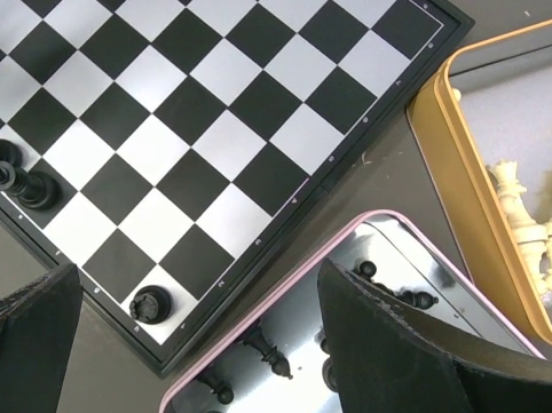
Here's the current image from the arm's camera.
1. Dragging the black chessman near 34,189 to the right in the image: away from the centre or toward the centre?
toward the centre
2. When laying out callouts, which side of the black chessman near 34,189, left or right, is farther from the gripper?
left
